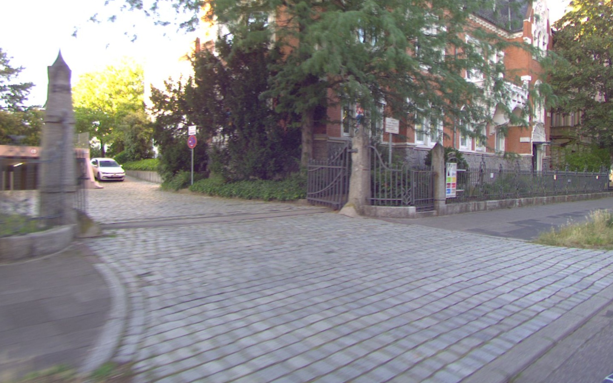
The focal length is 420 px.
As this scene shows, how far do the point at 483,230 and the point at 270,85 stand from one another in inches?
346

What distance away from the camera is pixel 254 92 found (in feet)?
50.6

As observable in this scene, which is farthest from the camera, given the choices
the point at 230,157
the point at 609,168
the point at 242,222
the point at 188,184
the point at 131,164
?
the point at 131,164

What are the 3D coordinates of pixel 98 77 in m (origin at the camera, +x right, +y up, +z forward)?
(-25.36, 13.31, 49.28)

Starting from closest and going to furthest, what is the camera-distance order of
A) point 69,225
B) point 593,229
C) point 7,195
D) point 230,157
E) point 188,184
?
point 7,195 → point 69,225 → point 593,229 → point 230,157 → point 188,184

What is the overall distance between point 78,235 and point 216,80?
10.2 m

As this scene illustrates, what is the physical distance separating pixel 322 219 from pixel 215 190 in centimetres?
854

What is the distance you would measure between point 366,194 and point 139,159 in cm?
2726

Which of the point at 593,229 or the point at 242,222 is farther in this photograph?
the point at 593,229

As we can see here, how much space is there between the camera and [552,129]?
3233cm

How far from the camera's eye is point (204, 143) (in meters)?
20.0

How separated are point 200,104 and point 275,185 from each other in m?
3.98

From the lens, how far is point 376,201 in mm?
11717

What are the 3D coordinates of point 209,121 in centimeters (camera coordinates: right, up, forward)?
(-375, 262, 1597)

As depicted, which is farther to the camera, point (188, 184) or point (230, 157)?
point (188, 184)

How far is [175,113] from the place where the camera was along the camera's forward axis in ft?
64.8

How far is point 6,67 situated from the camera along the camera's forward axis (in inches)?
1522

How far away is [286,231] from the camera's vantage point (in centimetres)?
801

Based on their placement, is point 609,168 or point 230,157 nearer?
point 230,157

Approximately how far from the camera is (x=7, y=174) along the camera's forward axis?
5.15m

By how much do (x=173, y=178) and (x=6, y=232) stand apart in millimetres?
15523

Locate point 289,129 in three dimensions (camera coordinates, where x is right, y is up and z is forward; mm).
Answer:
(-654, 2236, 15649)

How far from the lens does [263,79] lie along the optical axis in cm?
1487
